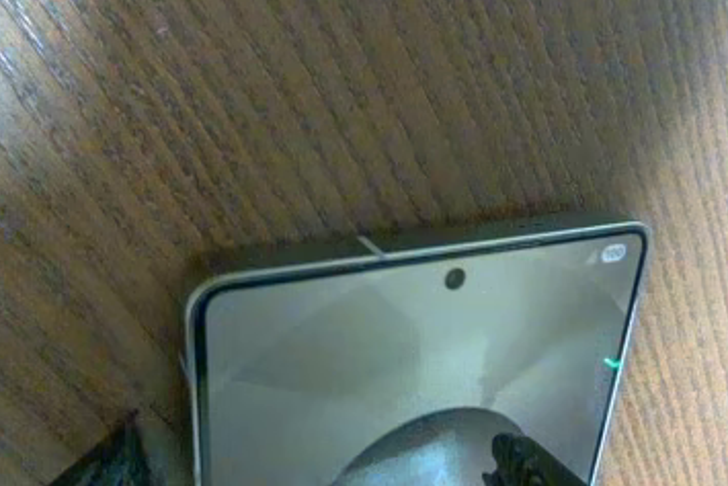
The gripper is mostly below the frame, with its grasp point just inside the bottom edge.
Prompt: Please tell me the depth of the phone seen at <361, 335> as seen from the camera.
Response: 10.2 cm

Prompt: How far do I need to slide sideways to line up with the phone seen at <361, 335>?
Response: 0.5 cm right

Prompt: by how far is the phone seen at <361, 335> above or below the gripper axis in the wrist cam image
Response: 1.4 cm up

